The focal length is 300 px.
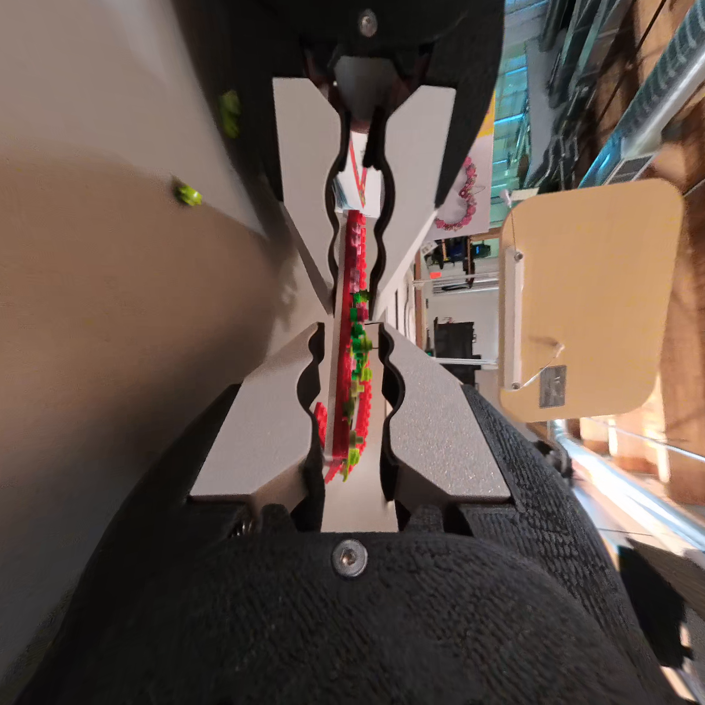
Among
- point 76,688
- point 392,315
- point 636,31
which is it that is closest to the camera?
point 76,688

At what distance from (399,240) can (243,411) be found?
100 millimetres

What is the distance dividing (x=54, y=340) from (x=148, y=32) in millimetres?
103

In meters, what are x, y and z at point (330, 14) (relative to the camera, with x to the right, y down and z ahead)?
(-0.007, -0.108, 0.094)

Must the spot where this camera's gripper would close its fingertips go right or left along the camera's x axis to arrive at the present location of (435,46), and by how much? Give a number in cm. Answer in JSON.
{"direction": "right", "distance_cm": 2.9}

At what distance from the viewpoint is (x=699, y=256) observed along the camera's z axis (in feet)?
11.05

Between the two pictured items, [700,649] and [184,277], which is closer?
[184,277]

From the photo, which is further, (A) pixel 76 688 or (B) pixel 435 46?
(B) pixel 435 46

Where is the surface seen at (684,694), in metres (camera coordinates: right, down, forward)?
(0.974, 1.003, 0.867)

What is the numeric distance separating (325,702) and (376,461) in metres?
0.30

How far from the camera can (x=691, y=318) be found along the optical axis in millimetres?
3423

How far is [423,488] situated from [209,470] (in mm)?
49

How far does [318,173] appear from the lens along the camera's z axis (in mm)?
122

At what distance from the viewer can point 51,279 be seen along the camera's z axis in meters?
0.07

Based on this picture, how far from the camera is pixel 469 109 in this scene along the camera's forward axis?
110 millimetres

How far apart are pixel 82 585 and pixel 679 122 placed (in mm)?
6049

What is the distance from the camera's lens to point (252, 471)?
69mm

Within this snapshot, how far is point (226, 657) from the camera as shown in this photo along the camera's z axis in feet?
0.13

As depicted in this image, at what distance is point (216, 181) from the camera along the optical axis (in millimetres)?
120

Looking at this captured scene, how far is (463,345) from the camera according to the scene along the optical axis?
278.7cm

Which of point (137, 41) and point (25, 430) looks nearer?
point (25, 430)

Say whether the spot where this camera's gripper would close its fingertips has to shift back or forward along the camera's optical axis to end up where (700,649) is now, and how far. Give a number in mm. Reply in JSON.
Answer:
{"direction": "forward", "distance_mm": 260}

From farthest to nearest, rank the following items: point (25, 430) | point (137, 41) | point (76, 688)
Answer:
point (137, 41), point (25, 430), point (76, 688)

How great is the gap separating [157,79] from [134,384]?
10.0cm

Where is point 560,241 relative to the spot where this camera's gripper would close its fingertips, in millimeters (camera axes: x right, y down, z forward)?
(291, -142, 260)

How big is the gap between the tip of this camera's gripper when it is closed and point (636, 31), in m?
6.64

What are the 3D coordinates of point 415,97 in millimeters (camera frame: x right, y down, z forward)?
(23, -93, 108)
